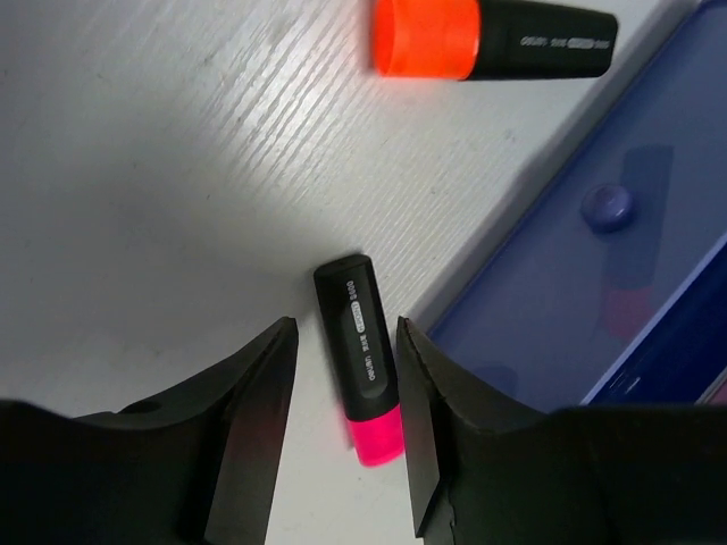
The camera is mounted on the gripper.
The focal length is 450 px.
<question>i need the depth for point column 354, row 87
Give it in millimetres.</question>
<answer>Around 153 millimetres.</answer>
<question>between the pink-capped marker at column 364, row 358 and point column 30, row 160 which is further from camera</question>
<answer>I'd go with the pink-capped marker at column 364, row 358.</answer>
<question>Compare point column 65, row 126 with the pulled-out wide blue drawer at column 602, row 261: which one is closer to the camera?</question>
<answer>Point column 65, row 126 is in front.</answer>
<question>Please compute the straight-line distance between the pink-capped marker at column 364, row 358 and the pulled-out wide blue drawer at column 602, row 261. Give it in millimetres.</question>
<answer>Just about 100 millimetres.</answer>
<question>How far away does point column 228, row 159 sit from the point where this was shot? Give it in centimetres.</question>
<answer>I'd estimate 14.6 centimetres.</answer>
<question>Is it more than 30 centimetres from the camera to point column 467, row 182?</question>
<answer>no</answer>
